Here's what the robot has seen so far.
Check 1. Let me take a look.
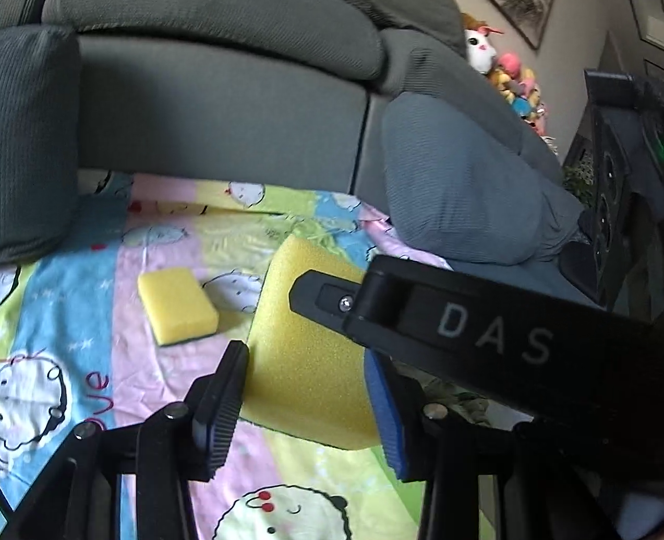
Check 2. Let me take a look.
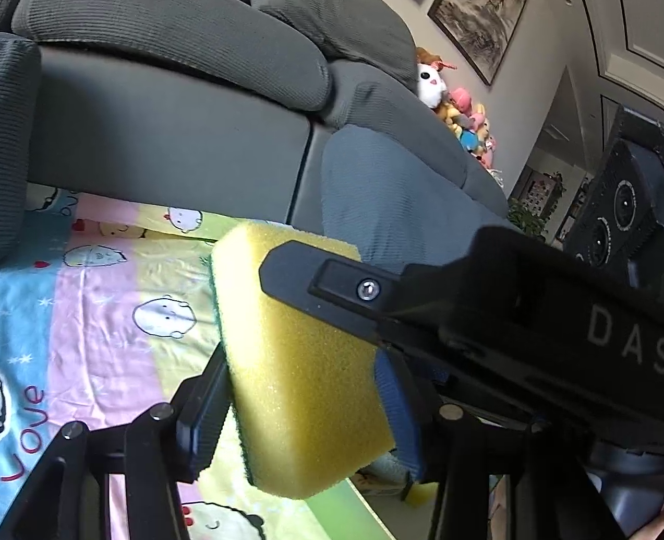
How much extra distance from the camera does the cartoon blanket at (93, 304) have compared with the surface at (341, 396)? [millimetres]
Approx. 198 millimeters
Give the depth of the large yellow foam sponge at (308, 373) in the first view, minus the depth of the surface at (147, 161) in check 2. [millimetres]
-363 millimeters
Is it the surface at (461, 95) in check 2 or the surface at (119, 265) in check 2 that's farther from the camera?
The surface at (461, 95) in check 2
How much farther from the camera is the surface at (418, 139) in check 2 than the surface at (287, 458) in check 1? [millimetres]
633 millimeters
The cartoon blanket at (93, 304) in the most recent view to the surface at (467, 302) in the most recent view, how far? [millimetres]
Approx. 397 millimeters
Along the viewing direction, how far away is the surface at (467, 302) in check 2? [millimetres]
Approx. 36 millimeters
